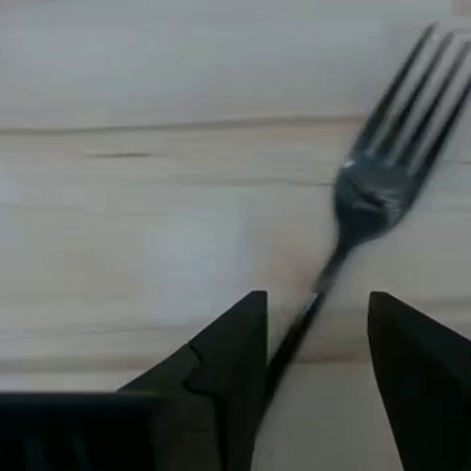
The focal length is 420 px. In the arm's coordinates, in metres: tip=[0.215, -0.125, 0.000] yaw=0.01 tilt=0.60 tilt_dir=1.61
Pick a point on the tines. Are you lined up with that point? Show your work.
Tines: at (411, 92)
Where the gripper would land if lowered vertically: (317, 309)
Error right in the picture ~ 0.030 m
Error up in the picture ~ 0.064 m
Picture right, in the arm's axes = (cos(yaw), sin(yaw)) = (cos(0.01), sin(0.01)) = (1.000, 0.010)
Picture up, in the arm's axes = (-sin(yaw), cos(yaw)) = (-0.010, 1.000)
Move = error right * picture right + error up * picture up = 0.030 * (1.000, 0.010) + 0.064 * (-0.010, 1.000) = (0.029, 0.064) m
Goal = tip + move = (0.215, -0.125) + (0.029, 0.064) = (0.244, -0.061) m
Length of the move = sqrt(0.029**2 + 0.064**2) = 0.070 m
Lined up (within 0.02 m)? 0.070 >= 0.02, so no
